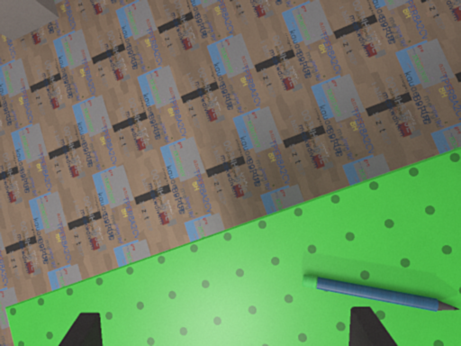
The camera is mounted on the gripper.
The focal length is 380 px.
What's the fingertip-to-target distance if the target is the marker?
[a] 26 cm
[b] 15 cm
[a]
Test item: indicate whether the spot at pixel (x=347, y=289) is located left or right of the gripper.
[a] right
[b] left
[a]
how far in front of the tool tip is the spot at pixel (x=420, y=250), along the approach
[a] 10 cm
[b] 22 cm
[b]
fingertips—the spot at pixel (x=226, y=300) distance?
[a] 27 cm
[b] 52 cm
[a]
